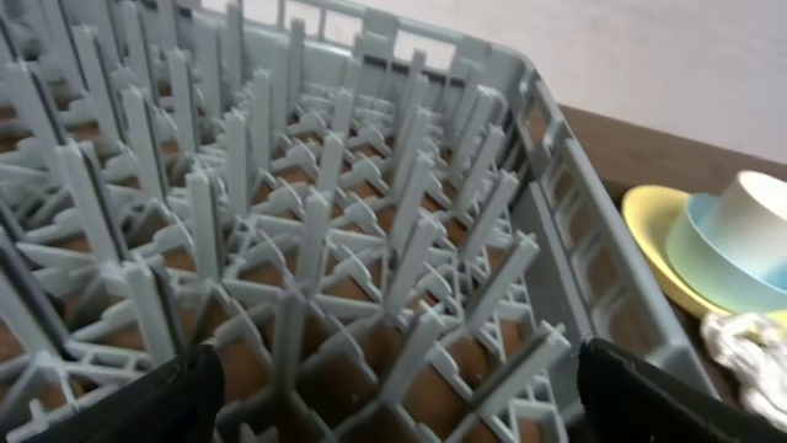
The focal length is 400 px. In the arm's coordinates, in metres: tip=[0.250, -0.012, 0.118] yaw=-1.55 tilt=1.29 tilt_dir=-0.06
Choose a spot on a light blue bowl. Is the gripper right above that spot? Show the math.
Light blue bowl: pixel (728, 287)
Going straight down, the gripper lands: below the image
Gap right in the image ≈ 0.300 m
Gap up in the image ≈ 0.151 m
Image right, in the arm's axes = (cos(yaw), sin(yaw)) = (cos(-1.55), sin(-1.55)) = (0.021, -1.000)
Image up, in the arm's axes = (-sin(yaw), cos(yaw)) = (1.000, 0.021)
Move = gap right × image right + gap up × image up = 0.300 × (0.021, -1.000) + 0.151 × (1.000, 0.021) = (0.157, -0.297) m
New position = tip + move = (0.250, -0.012) + (0.157, -0.297) = (0.407, -0.309) m
Length of the move = √(0.157² + (-0.297)²) = 0.336 m
Lined up (within 0.02 m)? 0.336 ≥ 0.02, so no
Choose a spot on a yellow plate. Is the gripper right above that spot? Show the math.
Yellow plate: pixel (654, 203)
Going straight down, the gripper lands: below the image
Gap right in the image ≈ 0.305 m
Gap up in the image ≈ 0.268 m
Image right, in the arm's axes = (cos(yaw), sin(yaw)) = (cos(-1.55), sin(-1.55)) = (0.021, -1.000)
Image up, in the arm's axes = (-sin(yaw), cos(yaw)) = (1.000, 0.021)
Move = gap right × image right + gap up × image up = 0.305 × (0.021, -1.000) + 0.268 × (1.000, 0.021) = (0.274, -0.299) m
New position = tip + move = (0.250, -0.012) + (0.274, -0.299) = (0.524, -0.311) m
Length of the move = √(0.274² + (-0.299)²) = 0.406 m
Lined up (within 0.02 m)? 0.406 ≥ 0.02, so no
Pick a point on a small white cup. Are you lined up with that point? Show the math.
Small white cup: pixel (744, 225)
Going straight down, the gripper lands: below the image
Gap right in the image ≈ 0.296 m
Gap up in the image ≈ 0.179 m
Image right, in the arm's axes = (cos(yaw), sin(yaw)) = (cos(-1.55), sin(-1.55)) = (0.021, -1.000)
Image up, in the arm's axes = (-sin(yaw), cos(yaw)) = (1.000, 0.021)
Move = gap right × image right + gap up × image up = 0.296 × (0.021, -1.000) + 0.179 × (1.000, 0.021) = (0.185, -0.292) m
New position = tip + move = (0.250, -0.012) + (0.185, -0.292) = (0.435, -0.304) m
Length of the move = √(0.185² + (-0.292)²) = 0.346 m
Lined up (within 0.02 m)? 0.346 ≥ 0.02, so no
